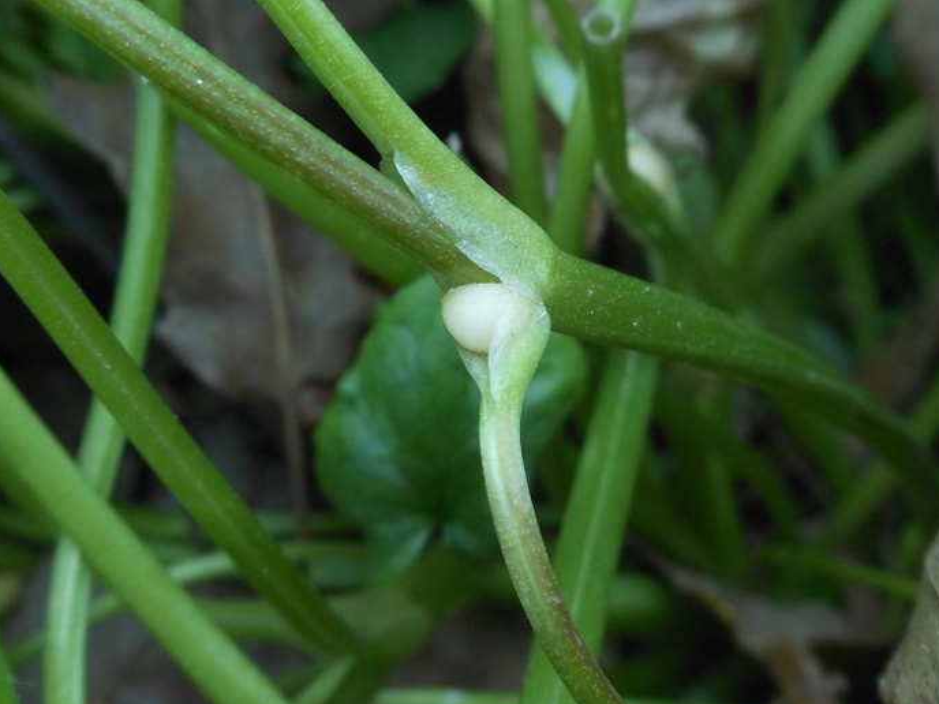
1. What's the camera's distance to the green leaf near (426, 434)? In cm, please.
12.4cm.
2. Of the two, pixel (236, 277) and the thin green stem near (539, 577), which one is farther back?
Pixel (236, 277).
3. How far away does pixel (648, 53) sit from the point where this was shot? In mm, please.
152mm.
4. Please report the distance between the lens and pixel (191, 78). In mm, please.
88mm.
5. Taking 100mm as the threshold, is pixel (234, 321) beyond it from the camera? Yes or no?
Yes.
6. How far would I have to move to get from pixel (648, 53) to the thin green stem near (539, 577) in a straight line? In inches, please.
2.8in.
